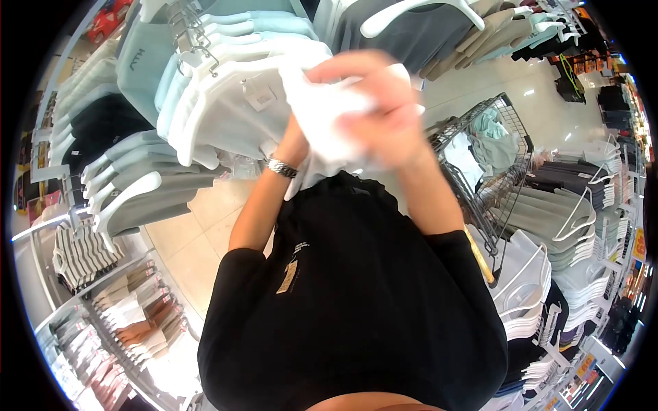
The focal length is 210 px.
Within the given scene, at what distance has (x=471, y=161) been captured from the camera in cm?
85.4

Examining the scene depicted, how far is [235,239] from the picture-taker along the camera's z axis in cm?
36.5

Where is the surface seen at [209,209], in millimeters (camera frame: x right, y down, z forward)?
(-984, -37, 1416)

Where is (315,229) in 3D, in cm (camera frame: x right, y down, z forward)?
(-3.3, 2.3, 32.5)

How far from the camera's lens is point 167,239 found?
1.36 m

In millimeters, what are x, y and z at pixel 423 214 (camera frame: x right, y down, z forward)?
(126, 0, 291)

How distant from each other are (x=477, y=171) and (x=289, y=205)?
916mm

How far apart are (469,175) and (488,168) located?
198 millimetres

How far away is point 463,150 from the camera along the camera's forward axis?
0.84 metres

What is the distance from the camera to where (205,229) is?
4.624 feet

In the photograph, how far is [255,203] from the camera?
0.36 meters

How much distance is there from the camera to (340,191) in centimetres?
41.9

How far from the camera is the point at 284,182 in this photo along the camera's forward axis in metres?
0.38

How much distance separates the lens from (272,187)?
1.189ft
